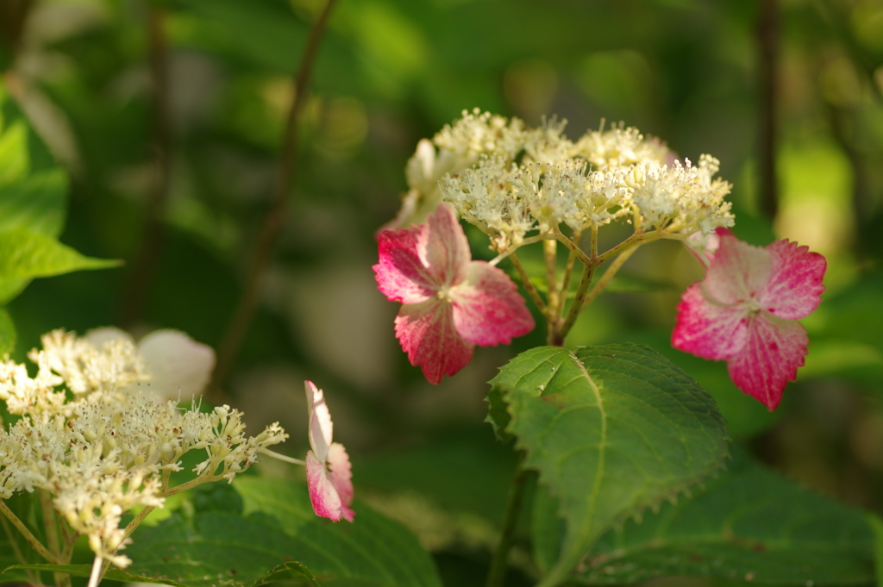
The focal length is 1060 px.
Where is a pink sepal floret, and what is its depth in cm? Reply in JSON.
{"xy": [446, 295], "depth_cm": 17.3}
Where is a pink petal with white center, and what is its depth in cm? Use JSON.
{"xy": [769, 358], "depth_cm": 17.4}
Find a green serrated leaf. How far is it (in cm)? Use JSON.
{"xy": [741, 536], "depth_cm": 23.4}
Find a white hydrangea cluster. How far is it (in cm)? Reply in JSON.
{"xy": [559, 179], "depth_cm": 17.5}
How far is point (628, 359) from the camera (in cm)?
17.4
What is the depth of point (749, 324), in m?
0.17
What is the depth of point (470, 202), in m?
0.18
